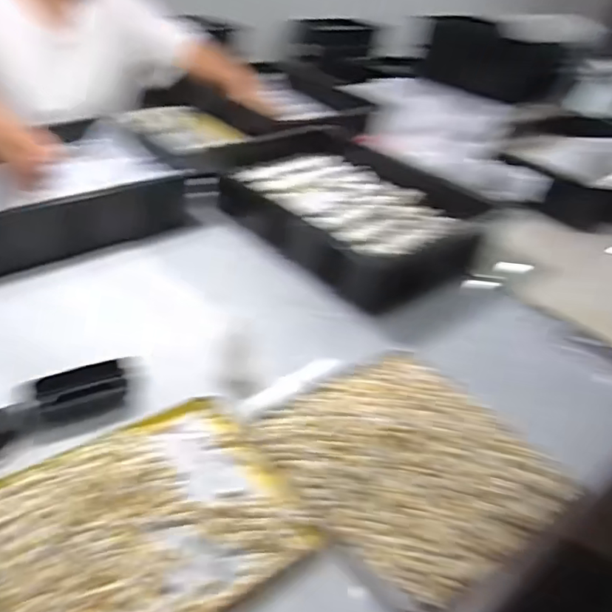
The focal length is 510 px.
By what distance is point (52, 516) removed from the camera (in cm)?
37.8

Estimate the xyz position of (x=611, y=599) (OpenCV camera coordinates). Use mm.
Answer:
(667, 642, 1089)

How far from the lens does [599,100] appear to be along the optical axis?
1.267 meters

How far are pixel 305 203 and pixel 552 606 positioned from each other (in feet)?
3.579

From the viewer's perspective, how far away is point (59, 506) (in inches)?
15.12

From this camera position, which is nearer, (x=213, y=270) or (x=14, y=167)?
(x=14, y=167)

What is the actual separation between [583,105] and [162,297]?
3.588 feet

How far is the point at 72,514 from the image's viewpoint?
14.94 inches

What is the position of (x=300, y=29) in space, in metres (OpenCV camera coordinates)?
(-0.033, -1.180, 2.332)

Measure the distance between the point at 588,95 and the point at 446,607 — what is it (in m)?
1.282

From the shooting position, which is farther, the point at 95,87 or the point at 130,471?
the point at 95,87

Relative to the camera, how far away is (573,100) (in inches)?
51.64

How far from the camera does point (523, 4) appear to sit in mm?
1814

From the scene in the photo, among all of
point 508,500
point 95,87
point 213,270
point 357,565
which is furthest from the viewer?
point 95,87

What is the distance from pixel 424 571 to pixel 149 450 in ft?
0.855

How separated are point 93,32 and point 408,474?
1148mm

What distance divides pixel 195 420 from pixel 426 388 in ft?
0.819

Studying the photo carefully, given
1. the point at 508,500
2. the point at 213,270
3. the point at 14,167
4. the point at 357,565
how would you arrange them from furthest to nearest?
the point at 213,270
the point at 14,167
the point at 508,500
the point at 357,565

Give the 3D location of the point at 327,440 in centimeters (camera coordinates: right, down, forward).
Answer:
(2.0, 13.0, 47.7)

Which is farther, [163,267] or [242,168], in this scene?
[242,168]

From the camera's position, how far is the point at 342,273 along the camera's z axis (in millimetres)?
681

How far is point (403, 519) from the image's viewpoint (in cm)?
41.9

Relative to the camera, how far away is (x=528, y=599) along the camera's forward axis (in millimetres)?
1178
